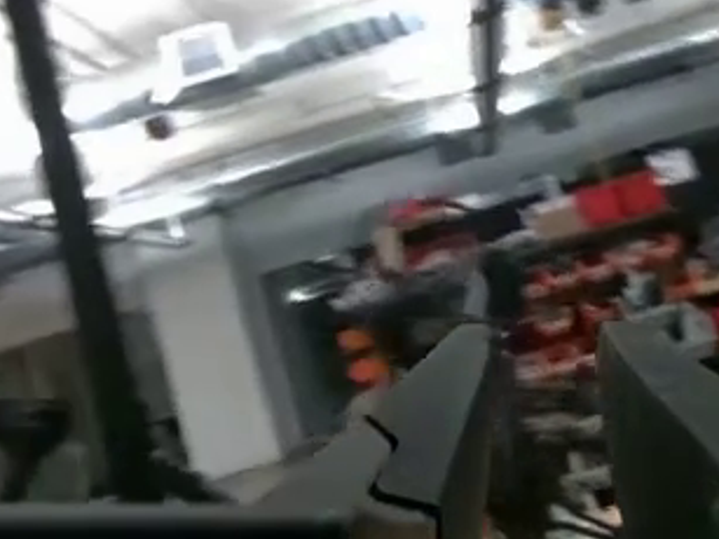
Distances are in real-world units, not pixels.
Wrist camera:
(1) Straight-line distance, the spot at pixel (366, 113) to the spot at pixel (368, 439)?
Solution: 4.61 m
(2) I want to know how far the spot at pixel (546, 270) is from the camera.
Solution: 2.34 m
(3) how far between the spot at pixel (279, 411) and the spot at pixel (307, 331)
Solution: 0.53 m
